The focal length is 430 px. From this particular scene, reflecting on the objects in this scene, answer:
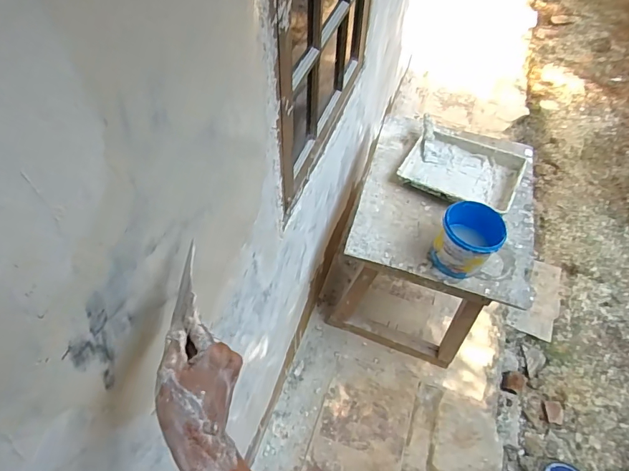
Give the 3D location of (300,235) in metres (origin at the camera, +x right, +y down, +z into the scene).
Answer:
(-0.037, 0.001, 1.135)

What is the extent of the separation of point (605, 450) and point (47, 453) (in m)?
1.909

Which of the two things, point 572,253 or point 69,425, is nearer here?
point 69,425

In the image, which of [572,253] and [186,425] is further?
[572,253]

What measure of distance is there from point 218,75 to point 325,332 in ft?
4.304

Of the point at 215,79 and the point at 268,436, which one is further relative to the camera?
the point at 268,436

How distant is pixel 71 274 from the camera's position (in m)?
0.355

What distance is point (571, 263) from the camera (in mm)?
2118

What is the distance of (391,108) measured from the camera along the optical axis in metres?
2.490

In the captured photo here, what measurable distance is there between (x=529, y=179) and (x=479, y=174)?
17.2 centimetres

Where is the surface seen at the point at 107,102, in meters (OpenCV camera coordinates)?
(-0.161, -0.103, 0.336)

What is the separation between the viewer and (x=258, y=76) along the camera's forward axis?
602 millimetres

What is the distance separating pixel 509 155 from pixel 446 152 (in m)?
0.206

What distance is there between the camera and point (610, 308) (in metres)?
1.987

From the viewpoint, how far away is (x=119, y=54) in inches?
13.11

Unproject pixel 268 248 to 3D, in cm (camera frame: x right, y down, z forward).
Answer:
(-9.5, 2.6, 89.5)

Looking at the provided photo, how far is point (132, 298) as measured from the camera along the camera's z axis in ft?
1.493

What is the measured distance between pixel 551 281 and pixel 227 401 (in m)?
2.035

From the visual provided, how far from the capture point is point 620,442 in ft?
5.394

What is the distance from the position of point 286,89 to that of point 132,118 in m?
0.416

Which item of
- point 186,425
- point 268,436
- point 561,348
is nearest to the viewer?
point 186,425

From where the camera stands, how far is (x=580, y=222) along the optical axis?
2.305 metres

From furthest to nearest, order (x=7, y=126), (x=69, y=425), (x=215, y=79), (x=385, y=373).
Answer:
(x=385, y=373) > (x=215, y=79) > (x=69, y=425) > (x=7, y=126)
